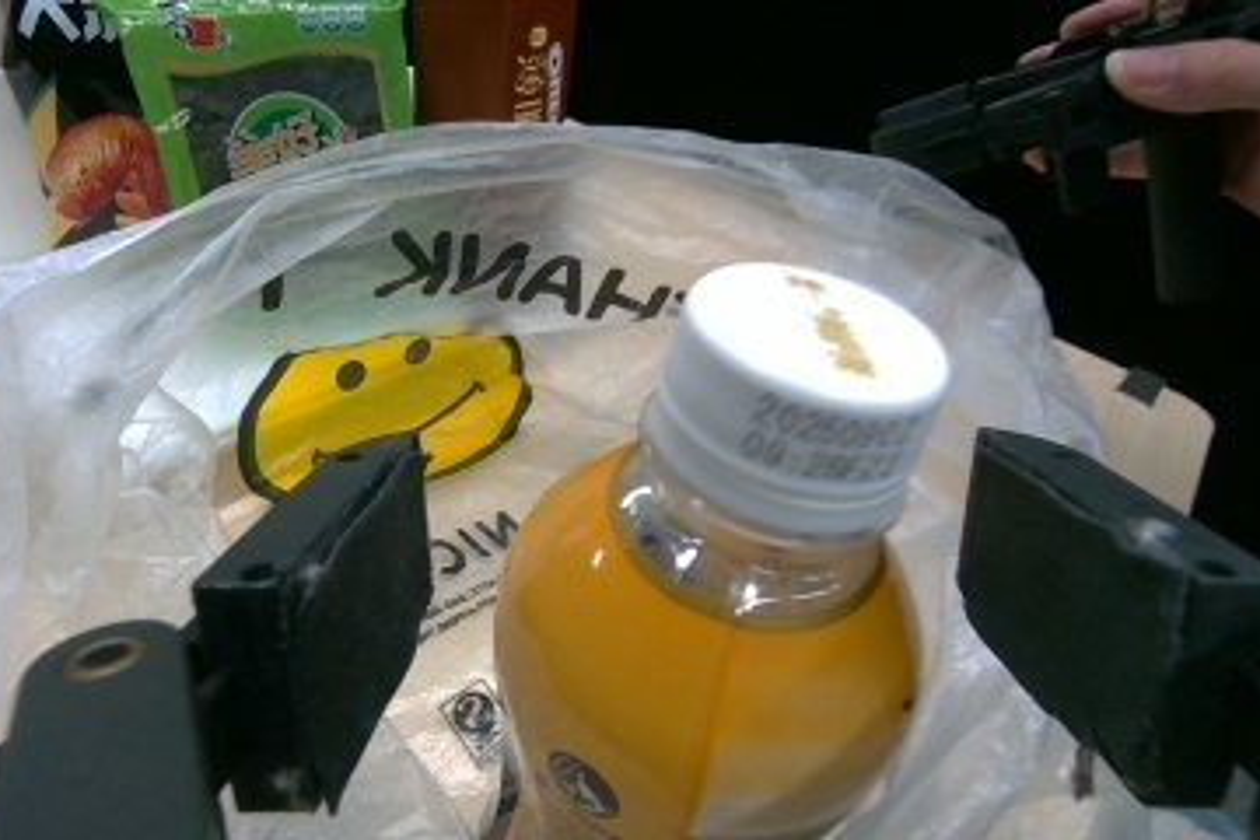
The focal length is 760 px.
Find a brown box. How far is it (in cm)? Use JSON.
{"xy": [491, 43], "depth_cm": 31.4}
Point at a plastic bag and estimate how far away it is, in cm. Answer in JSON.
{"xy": [530, 236], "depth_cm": 24.7}
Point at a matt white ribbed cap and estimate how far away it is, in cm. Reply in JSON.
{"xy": [803, 376], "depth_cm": 7.3}
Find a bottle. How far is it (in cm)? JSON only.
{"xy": [705, 621], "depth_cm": 8.7}
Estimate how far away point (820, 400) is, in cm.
7.2
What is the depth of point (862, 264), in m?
0.283
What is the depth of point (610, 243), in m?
0.255
